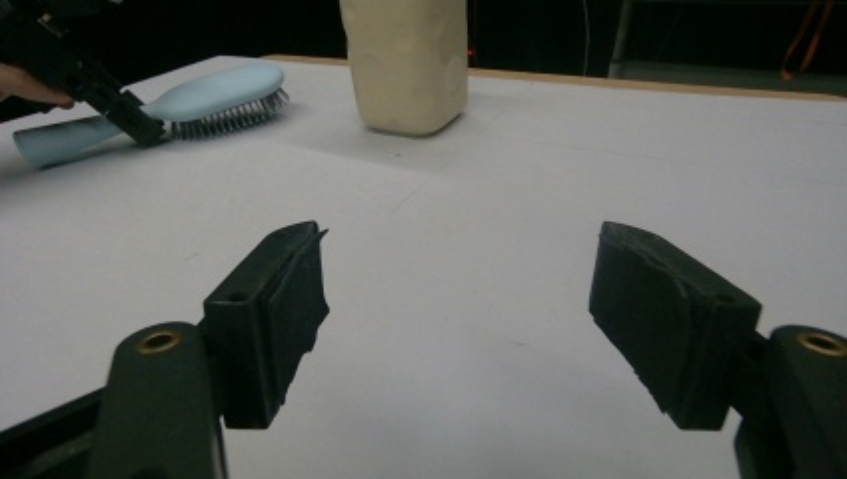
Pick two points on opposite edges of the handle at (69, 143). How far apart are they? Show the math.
True size ~ 3.1 cm
Edges: (65, 121), (72, 159)
Size in pixels = sqrt((72 - 65)**2 + (159 - 121)**2) = 39 px
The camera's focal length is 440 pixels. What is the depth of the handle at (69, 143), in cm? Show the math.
Depth = focal length * true size / size in pixels = 440 * 3.1 / 39 = 35.0 cm
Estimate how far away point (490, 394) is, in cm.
16.2
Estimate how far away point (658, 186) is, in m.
0.272
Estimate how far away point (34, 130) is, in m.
0.349
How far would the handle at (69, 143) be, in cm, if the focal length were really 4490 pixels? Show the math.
Depth = focal length * true size / size in pixels = 4490 * 3.1 / 39 = 356.9 cm
